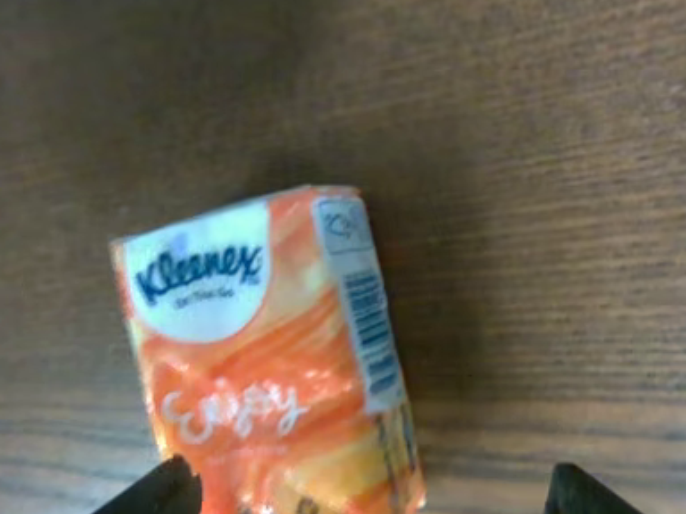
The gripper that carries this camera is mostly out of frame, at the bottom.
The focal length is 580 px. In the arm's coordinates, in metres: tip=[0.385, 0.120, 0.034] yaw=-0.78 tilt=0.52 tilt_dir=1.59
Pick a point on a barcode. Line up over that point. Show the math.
Barcode: at (370, 323)
Where the gripper would land: (419, 438)
Gap right in the picture: about -0.010 m
Gap up in the picture: about 0.024 m
Picture right, in the arm's axes = (cos(yaw), sin(yaw)) = (cos(-0.78), sin(-0.78)) = (0.711, -0.703)
Picture up, in the arm's axes = (-sin(yaw), cos(yaw)) = (0.703, 0.711)
Move = gap right * picture right + gap up * picture up = -0.010 * (0.711, -0.703) + 0.024 * (0.703, 0.711) = (0.010, 0.024) m
New position = tip + move = (0.385, 0.120) + (0.010, 0.024) = (0.395, 0.144) m
Distance to move = sqrt(0.010^2 + 0.024^2) = 0.026 m
Lined up already (within 0.02 m)? 0.026 >= 0.02, so no
